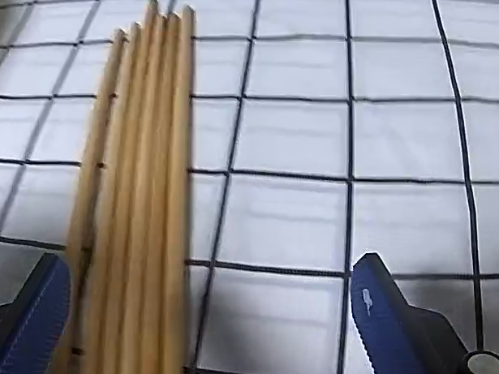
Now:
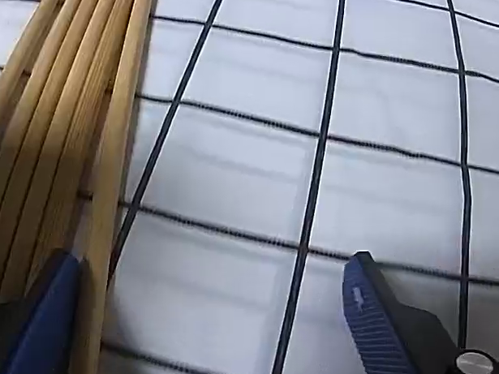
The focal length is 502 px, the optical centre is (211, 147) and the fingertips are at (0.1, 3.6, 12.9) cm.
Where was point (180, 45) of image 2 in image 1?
[222, 121]
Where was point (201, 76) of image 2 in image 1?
[244, 146]
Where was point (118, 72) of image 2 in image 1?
[173, 152]
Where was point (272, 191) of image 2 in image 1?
[315, 233]
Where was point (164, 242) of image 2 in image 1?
[237, 287]
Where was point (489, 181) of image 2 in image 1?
[490, 191]
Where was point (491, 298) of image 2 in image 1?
out of view
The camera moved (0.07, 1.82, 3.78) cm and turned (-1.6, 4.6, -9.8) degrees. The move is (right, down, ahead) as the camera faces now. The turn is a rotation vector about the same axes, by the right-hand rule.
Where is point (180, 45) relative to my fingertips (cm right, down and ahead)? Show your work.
In image 1: (222, 121)
Lens distortion: small
With the camera's turn undone = (222, 121) rotated by (1.6, -4.6, 9.8) degrees = (187, 106)
Disparity in y = 106 − 45 = 61 px
Pixels from centre = 106 − 147 = -41 px
Depth = (focal length × move down − pixels from centre × move ahead) / disparity = (502 × 1.82 − (-41) × 3.78) / 61 = (913.64 − (-154.98)) / 61 = 1068.62 / 61 = 17.5 cm
Right of the camera = (x − centre x) × depth / focal length = (180 − 211) × 17.5 / 502 = -1.1 cm
Down from the camera = (y − centre y) × depth / focal length = (45 − 147) × 17.5 / 502 = -3.6 cm
Offset = (right, down, depth) − fingertips = (-1.1, -3.6, 17.5) − (0.1, 3.6, 12.9) = (-1.2, -7.2, 4.6) cm
Between the fingers? no
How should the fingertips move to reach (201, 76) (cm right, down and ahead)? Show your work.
In image 1: (244, 146)
Lens distortion: small
With the camera's turn undone = (244, 146) rotated by (1.6, -4.6, 9.8) degrees = (205, 134)
Disparity in y = 134 − 76 = 58 px
Pixels from centre = 134 − 147 = -13 px
Depth = (focal length × move down − pixels from centre × move ahead) / disparity = (502 × 1.82 − (-13) × 3.78) / 58 = (913.64 − (-49.14)) / 58 = 962.78 / 58 = 16.6 cm
Right of the camera = (x − centre x) × depth / focal length = (201 − 211) × 16.6 / 502 = -0.3 cm
Down from the camera = (y − centre y) × depth / focal length = (76 − 147) × 16.6 / 502 = -2.3 cm
Offset = (right, down, depth) − fingertips = (-0.3, -2.3, 16.6) − (0.1, 3.6, 12.9) = (-0.4, -5.9, 3.7) cm
Between the fingers? no
